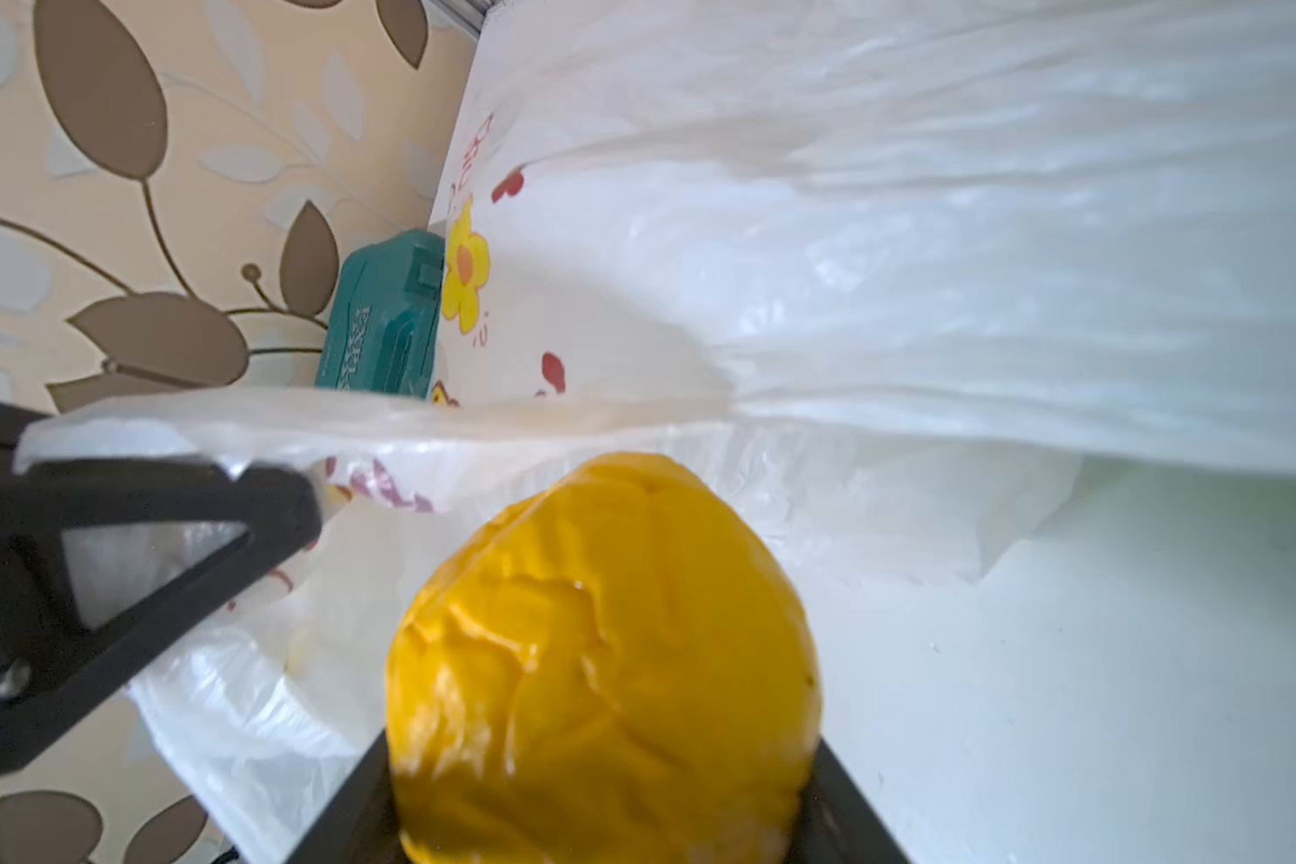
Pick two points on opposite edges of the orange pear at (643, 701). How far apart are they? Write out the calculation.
Real size ≈ 5.6 cm
Edge pixels: (387, 701), (821, 701)
Size in the image = 821 − 387 = 434 px
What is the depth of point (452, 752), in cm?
7.0
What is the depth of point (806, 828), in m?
0.068
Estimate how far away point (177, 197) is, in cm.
55.1
